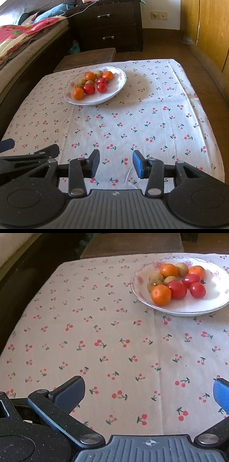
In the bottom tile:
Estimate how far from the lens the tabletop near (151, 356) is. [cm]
26.9cm
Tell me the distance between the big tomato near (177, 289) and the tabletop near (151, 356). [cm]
12.4cm
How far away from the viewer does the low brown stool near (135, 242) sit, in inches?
19.7in
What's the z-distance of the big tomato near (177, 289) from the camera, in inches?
12.0in
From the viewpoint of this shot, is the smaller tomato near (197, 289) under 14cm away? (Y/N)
N
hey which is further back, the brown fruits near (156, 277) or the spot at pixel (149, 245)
The spot at pixel (149, 245)
